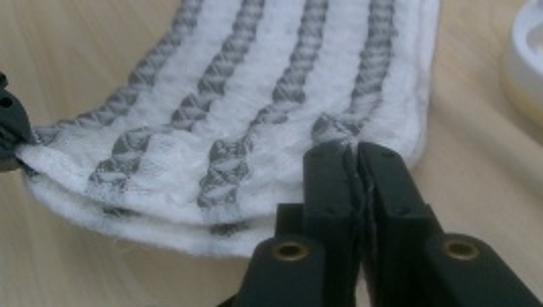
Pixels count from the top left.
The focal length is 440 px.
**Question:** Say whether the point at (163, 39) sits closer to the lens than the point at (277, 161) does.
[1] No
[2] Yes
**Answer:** [1] No

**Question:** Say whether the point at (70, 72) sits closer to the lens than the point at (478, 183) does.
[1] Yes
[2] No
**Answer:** [2] No

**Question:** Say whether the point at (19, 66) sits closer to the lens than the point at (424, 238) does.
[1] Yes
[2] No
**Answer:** [2] No

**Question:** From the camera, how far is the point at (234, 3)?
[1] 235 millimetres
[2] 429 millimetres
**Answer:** [1] 235 millimetres

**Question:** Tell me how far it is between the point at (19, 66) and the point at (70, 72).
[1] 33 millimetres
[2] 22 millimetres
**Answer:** [1] 33 millimetres

